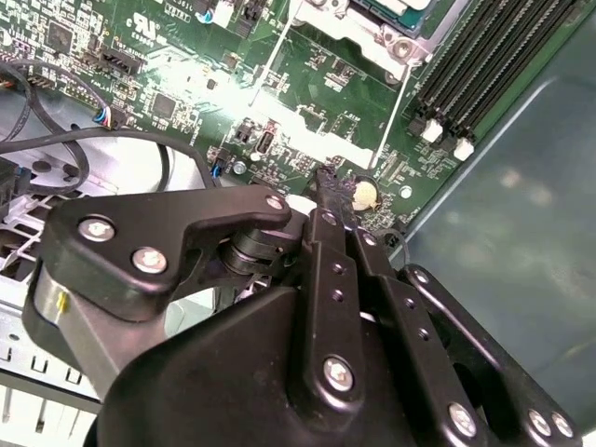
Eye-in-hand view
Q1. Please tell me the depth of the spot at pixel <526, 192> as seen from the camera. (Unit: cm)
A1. I'd estimate 16.2 centimetres.

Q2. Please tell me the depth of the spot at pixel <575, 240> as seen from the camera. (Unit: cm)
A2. I'd estimate 13.1 centimetres.

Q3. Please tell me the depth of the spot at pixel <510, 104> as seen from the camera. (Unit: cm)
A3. I'd estimate 19.2 centimetres.

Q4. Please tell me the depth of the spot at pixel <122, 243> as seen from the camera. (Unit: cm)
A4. I'd estimate 7.1 centimetres.

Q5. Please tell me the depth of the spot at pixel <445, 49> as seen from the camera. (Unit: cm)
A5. I'd estimate 17.9 centimetres.

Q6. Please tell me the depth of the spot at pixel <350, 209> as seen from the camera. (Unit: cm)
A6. I'd estimate 14.6 centimetres.

